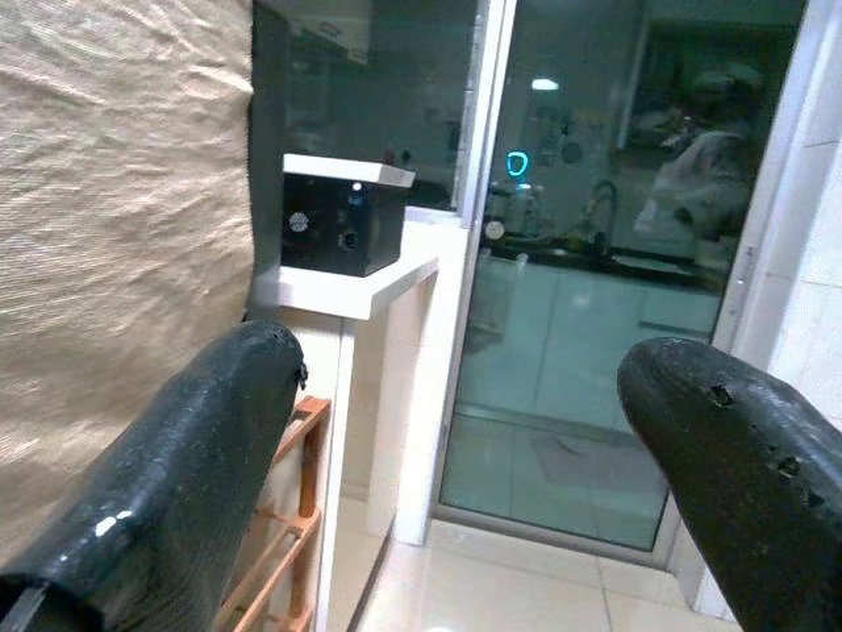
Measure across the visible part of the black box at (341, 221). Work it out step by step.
True span ~ 15.8 cm
Endpoints: (335, 271), (350, 161)
Span in pixels = sqrt((350 - 335)**2 + (271 - 161)**2) = 111 px
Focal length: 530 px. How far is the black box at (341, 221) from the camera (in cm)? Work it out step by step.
Depth = focal length * true span / span in pixels = 530 * 15.8 / 111 = 75.4 cm
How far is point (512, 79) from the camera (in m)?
1.154
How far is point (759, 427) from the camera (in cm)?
6.8
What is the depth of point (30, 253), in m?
0.282
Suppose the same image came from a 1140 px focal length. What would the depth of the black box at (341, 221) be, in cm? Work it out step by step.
Depth = focal length * true span / span in pixels = 1140 * 15.8 / 111 = 162.3 cm
